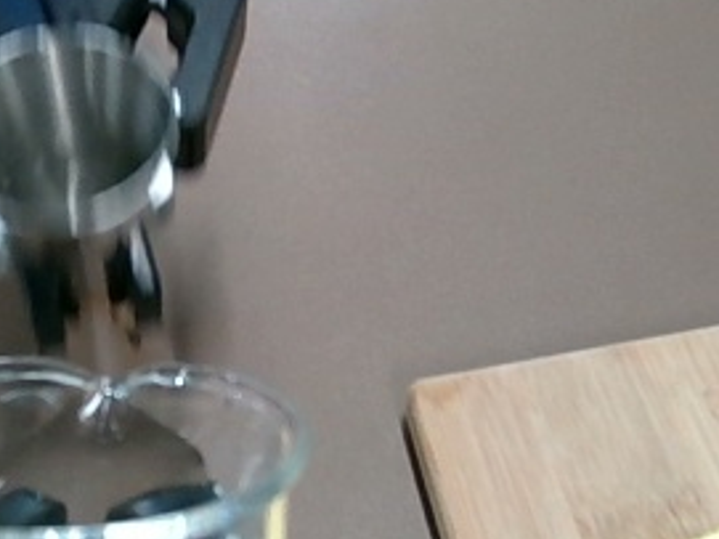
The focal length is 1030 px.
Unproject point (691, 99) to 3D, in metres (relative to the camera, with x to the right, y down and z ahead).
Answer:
(0.129, -0.068, 0.428)

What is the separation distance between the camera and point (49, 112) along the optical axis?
0.684 feet

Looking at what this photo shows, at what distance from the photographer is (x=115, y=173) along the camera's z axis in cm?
21.2

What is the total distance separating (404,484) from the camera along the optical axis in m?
0.335

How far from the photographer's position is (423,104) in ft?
1.405

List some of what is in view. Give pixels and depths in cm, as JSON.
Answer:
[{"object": "jigger", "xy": [62, 134], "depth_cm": 21.0}]

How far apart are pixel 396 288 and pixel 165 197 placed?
16.9 cm

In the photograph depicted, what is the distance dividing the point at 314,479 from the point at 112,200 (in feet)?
0.499

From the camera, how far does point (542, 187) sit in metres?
0.403

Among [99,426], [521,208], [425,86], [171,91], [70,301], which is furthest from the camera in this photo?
[425,86]

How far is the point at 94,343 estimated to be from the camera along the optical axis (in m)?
0.258

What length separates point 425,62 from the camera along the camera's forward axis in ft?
1.452

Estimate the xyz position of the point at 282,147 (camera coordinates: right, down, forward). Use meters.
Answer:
(-0.032, -0.050, 0.415)

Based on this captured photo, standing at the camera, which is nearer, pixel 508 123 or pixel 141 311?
pixel 141 311

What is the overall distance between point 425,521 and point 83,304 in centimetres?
13.7

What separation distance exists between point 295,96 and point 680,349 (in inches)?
7.10

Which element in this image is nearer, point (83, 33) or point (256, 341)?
point (83, 33)

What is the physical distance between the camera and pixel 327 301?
1.224 feet
